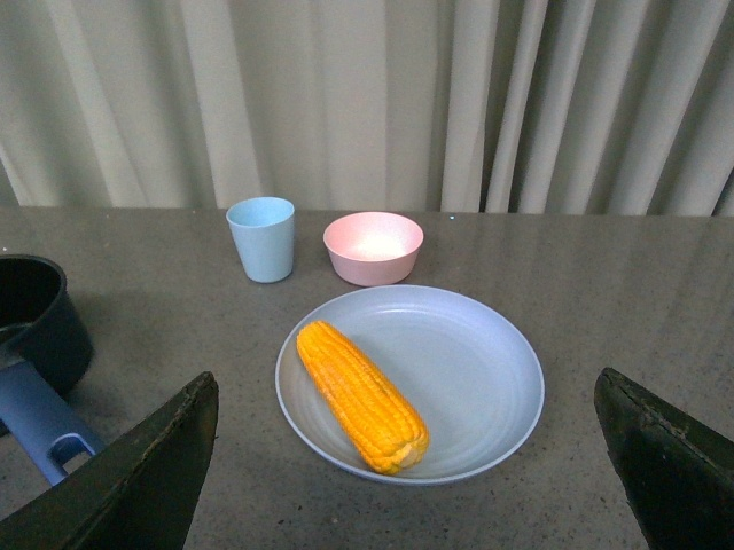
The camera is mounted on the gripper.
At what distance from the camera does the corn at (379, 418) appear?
Approx. 0.321 meters
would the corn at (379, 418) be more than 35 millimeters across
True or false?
True
